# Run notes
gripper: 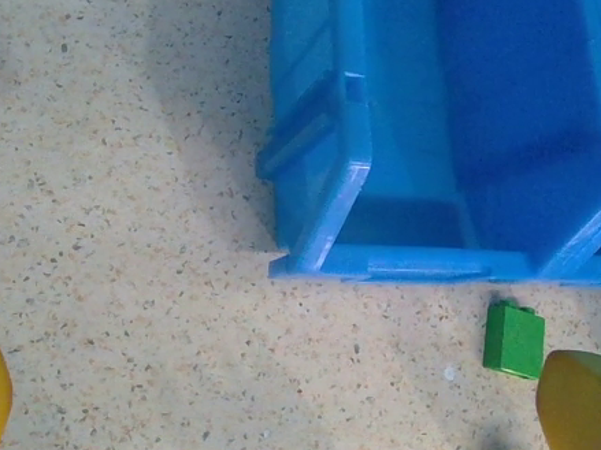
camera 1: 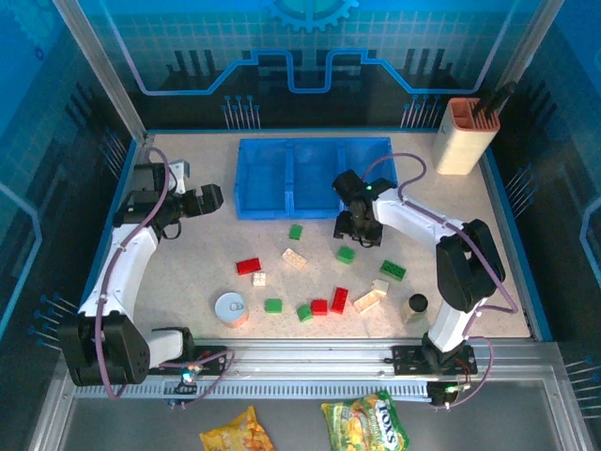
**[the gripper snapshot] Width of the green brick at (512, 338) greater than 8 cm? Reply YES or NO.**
NO.

